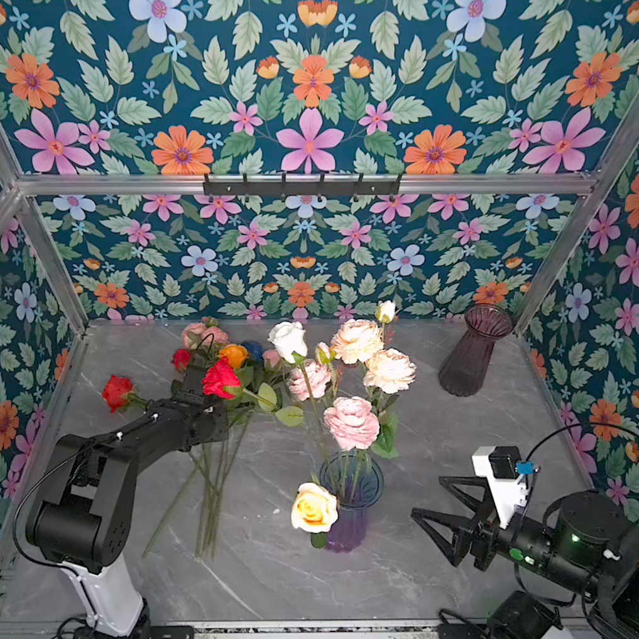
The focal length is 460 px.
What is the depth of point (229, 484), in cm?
93.9
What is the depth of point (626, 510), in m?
0.905
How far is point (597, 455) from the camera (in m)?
0.983
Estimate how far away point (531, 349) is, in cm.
122.7
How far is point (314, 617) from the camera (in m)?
0.796
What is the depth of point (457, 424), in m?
1.036
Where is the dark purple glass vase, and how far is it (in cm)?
(463, 372), 109.2 cm
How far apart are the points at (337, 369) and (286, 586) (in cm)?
41.8
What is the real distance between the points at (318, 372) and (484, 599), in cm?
51.5
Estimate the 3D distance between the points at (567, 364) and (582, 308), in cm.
13.6
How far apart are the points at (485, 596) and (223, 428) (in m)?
0.554
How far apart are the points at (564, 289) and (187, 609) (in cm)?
106.9
